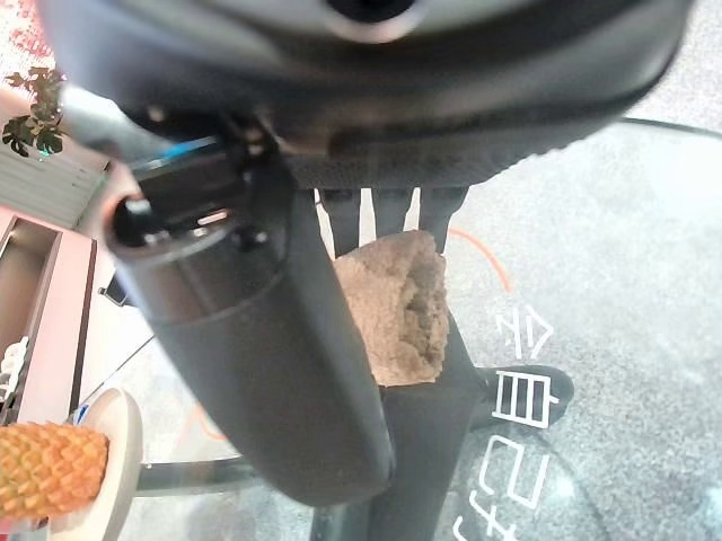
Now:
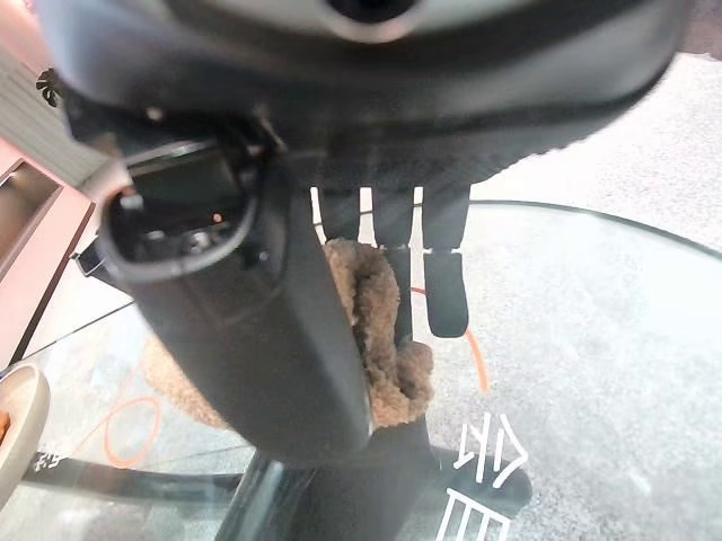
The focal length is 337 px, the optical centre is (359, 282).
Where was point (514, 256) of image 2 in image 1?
[513, 180]
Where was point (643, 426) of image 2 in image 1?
[665, 305]
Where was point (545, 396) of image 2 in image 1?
[569, 302]
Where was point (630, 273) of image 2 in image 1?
[627, 166]
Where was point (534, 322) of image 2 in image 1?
[545, 238]
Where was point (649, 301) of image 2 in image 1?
[650, 189]
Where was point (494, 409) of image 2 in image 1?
[525, 326]
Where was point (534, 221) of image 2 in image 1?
hidden
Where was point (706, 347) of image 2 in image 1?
[712, 218]
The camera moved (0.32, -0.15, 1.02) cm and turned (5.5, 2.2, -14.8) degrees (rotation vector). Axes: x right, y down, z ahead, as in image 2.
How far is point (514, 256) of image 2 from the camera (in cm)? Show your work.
Same point in image 1: (513, 180)
Lens distortion: small
With the camera's turn undone = (513, 180) rotated by (-5.5, -2.2, 14.8) degrees = (511, 255)
Disparity in x = 511 − 514 = -3 px, too small to triangulate
Depth ≈ 17.4 cm
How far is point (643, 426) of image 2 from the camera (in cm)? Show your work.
Same point in image 1: (665, 305)
Lens distortion: small
With the camera's turn undone = (665, 305) rotated by (-5.5, -2.2, 14.8) degrees = (629, 412)
Disparity in x = 629 − 643 = -14 px
Pixels from centre = 629 − 359 = 270 px
Depth = (focal length × move right − pixels from centre × move ahead) / disparity = (337 × 0.32 − 270 × 1.02) / (-14) = (107.84 − 275.4) / (-14) = -167.56 / (-14) = 12.0 cm
